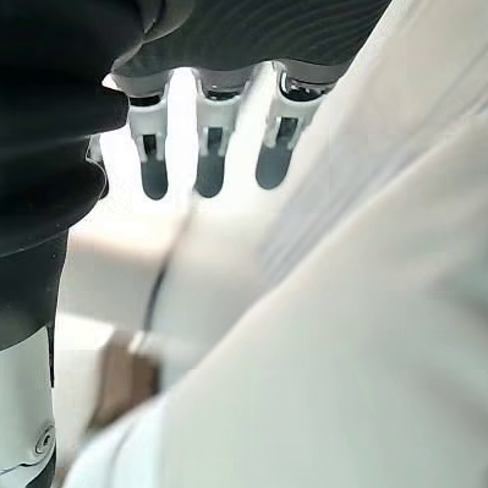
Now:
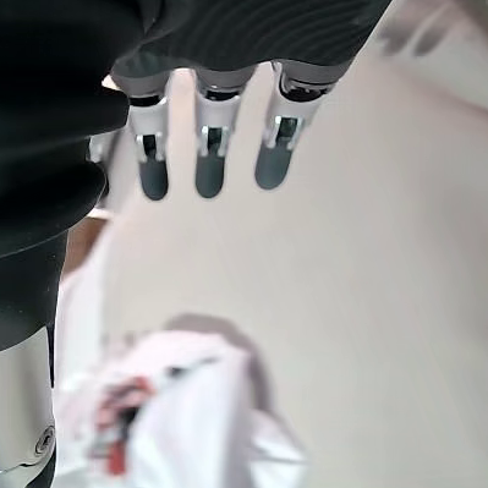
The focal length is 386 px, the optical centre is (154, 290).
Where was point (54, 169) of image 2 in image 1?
on the gripper
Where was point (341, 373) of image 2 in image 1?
out of view
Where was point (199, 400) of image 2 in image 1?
out of view
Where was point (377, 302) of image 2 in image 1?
out of view
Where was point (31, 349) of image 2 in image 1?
on the gripper
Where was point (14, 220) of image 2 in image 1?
on the gripper
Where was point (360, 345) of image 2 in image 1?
out of view
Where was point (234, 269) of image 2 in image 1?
out of view
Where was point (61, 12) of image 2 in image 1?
on the gripper
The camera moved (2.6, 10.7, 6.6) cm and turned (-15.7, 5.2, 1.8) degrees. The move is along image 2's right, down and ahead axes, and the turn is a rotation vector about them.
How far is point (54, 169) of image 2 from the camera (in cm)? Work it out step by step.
Same point in image 1: it moves with the camera, so can't triangulate
Estimated depth ≈ 5.8 cm
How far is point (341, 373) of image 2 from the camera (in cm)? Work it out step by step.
Same point in image 1: out of view, so can't triangulate
Estimated depth ≈ 27.3 cm
